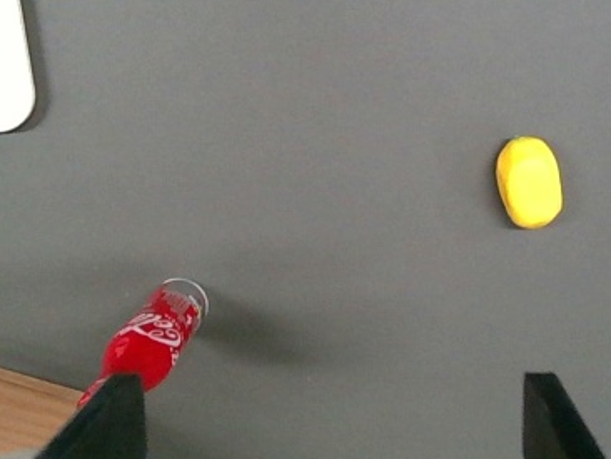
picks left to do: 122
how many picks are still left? there are 122 picks left to do.
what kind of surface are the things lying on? a plain grey surface
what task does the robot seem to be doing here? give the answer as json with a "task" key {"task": "picking up or moving objects on a grey surface"}
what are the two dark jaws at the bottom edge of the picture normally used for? they're used for gripping and holding objects.
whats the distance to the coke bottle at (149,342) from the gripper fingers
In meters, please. I estimate 0.391 m.
